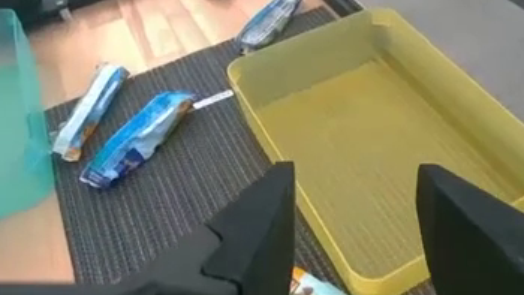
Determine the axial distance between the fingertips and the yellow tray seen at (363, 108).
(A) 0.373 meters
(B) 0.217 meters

A

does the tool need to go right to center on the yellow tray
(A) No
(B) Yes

B

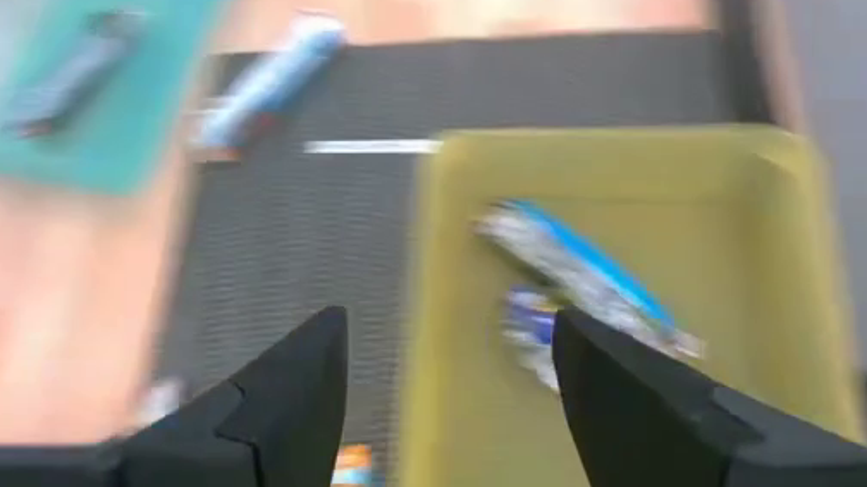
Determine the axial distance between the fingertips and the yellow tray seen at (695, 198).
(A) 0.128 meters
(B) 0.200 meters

B

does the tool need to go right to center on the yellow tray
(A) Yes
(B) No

A

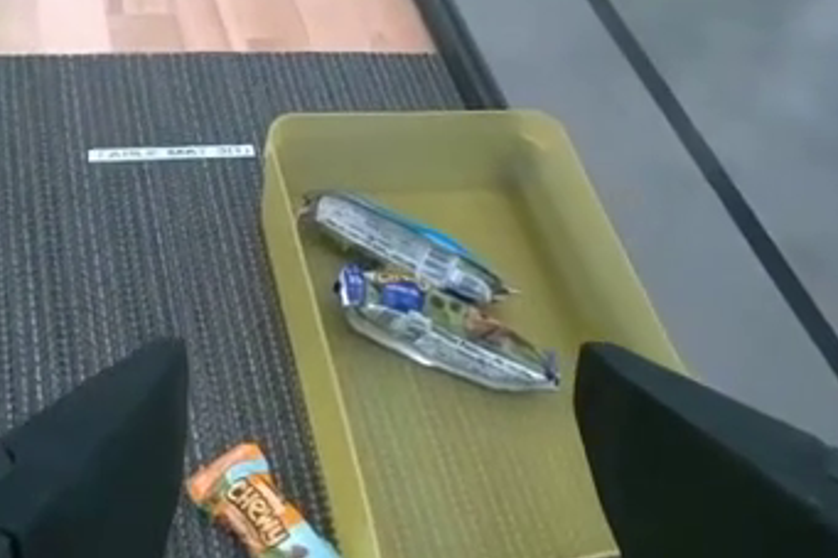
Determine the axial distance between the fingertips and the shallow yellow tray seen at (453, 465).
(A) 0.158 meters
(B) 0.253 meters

B

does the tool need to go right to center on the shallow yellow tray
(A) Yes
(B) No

A

